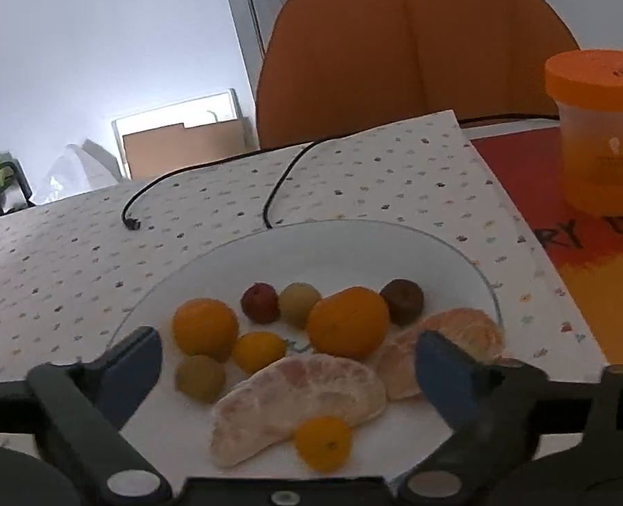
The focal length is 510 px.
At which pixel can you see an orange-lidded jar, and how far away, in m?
[608,131], 0.304 m

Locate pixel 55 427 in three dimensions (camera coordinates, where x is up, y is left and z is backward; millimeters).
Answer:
(-28, 39, -68)

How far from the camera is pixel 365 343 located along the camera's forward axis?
25.5 cm

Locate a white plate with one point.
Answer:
[409,241]

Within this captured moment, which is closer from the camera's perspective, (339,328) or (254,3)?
(339,328)

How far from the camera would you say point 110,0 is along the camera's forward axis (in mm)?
1509

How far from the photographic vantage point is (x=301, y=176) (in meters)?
0.495

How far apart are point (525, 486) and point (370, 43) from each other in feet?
2.336

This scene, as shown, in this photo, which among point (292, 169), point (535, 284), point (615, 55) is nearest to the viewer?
point (535, 284)

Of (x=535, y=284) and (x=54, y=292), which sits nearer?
(x=535, y=284)

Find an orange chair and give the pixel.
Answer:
(409, 49)

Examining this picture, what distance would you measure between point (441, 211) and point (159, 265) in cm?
23.1

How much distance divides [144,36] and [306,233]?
61.28 inches

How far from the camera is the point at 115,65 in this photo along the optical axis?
1636 millimetres

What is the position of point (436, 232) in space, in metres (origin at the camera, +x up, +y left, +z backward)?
(0.014, -0.091, -0.367)

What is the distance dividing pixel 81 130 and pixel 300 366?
71.29 inches

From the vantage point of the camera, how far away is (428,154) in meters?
0.478

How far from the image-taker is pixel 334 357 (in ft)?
0.829

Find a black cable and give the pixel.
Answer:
(276, 189)

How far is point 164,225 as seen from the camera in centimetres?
46.4

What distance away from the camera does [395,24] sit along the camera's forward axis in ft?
2.254
